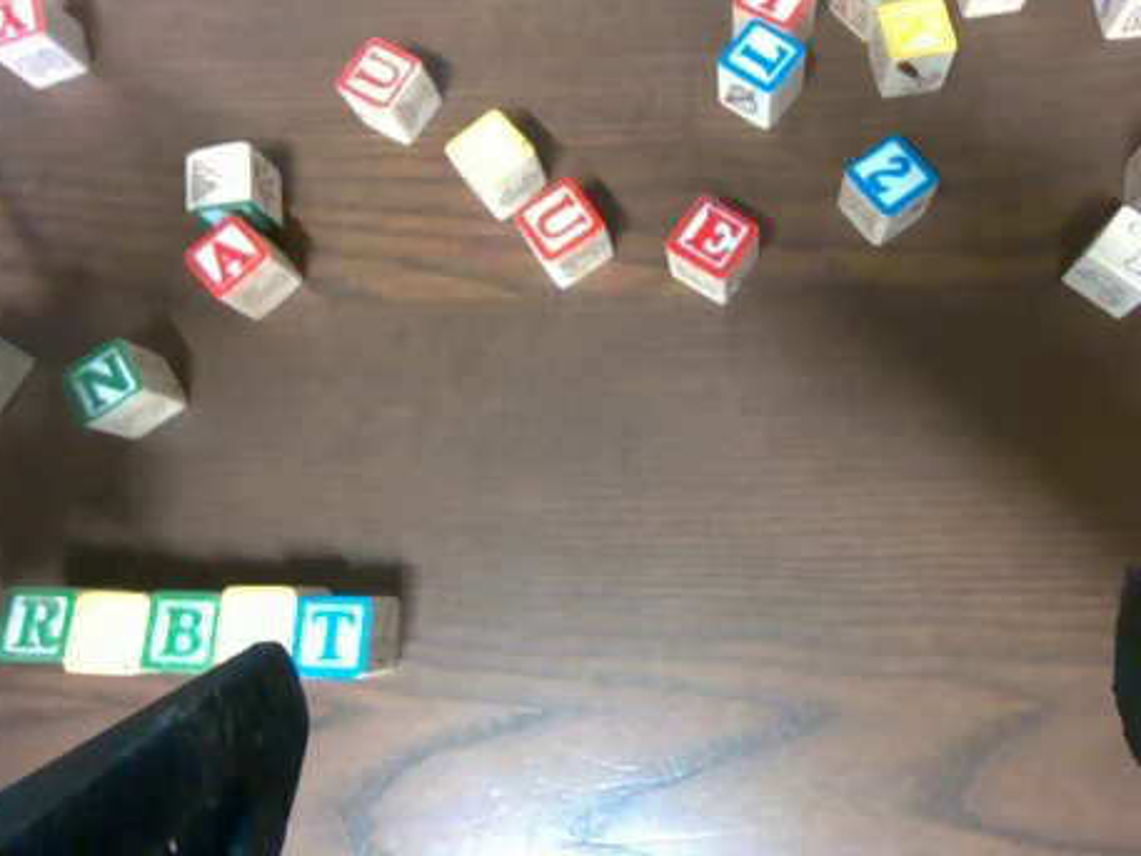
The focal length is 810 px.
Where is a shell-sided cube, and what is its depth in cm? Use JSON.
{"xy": [493, 158], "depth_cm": 35.7}
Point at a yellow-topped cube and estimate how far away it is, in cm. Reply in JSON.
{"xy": [111, 610], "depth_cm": 31.7}
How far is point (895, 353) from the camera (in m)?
0.36
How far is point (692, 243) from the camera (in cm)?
34.3
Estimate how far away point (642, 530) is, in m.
0.34
